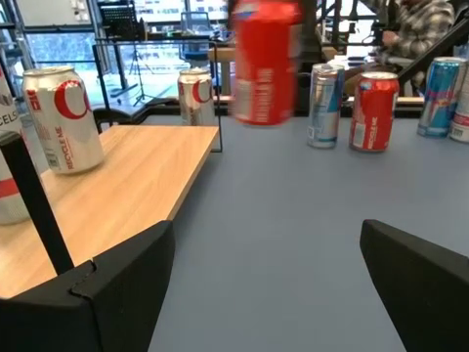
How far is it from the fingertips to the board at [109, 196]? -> 0.279 metres
